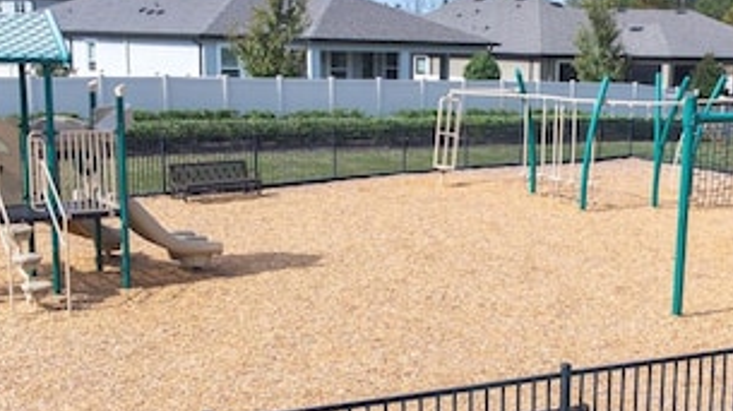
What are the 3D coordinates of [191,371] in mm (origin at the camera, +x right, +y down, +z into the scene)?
(-1674, 1599, 11317)

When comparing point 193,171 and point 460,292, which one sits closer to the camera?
point 460,292

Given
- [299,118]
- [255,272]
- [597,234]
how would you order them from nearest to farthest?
[255,272], [597,234], [299,118]

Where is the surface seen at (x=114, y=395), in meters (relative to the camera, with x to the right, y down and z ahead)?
(-2.24, 1.70, 10.59)

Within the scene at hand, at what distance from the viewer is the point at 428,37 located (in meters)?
45.7

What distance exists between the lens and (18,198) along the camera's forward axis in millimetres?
15788

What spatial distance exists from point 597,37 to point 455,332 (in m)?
37.3

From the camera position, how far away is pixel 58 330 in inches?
508

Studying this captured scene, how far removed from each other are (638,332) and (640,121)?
23.4m

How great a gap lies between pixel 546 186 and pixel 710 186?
4.00m

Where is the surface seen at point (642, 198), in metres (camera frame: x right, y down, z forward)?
(5.70, -0.17, 23.53)

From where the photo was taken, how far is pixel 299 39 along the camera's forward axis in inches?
1673

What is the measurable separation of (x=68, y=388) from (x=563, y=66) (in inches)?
1842

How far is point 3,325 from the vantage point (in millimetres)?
13111

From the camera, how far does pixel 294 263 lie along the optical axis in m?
16.5

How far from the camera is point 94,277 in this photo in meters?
15.6

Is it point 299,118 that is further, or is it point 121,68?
point 121,68

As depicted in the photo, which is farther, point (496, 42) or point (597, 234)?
point (496, 42)

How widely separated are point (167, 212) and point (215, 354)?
932 centimetres

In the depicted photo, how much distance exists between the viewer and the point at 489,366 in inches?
449

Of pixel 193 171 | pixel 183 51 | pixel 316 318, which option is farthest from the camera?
pixel 183 51

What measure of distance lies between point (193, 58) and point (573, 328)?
33702 mm

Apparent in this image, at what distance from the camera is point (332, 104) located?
123ft
